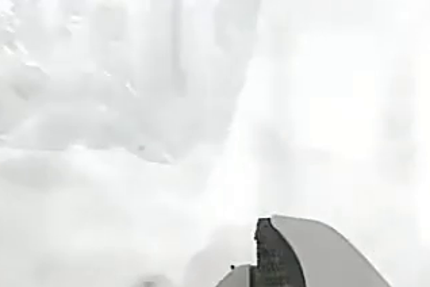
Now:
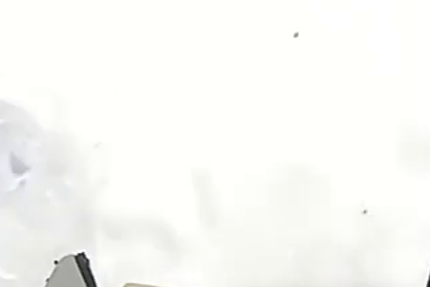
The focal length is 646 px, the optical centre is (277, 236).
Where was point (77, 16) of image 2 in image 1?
out of view
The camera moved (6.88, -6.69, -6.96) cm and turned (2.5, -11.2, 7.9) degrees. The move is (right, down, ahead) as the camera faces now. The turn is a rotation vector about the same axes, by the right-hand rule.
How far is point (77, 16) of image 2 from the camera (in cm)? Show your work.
Match in image 1: out of view, so can't triangulate
Depth by eye ≈ 18.8 cm
